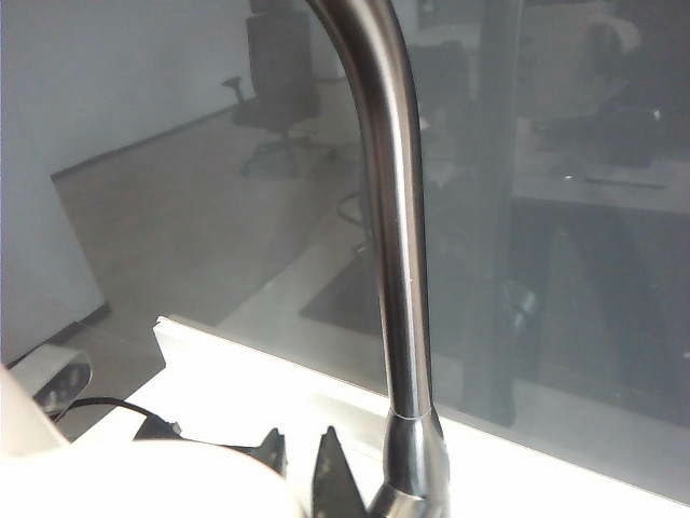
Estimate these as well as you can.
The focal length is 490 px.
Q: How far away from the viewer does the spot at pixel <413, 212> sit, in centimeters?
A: 21cm
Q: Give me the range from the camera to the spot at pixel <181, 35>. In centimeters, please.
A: 32cm
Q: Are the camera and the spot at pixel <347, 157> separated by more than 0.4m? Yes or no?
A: No
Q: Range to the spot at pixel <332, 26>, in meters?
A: 0.16m
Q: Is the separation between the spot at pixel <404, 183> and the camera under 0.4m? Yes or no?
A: Yes
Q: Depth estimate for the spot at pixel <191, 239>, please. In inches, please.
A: 17in
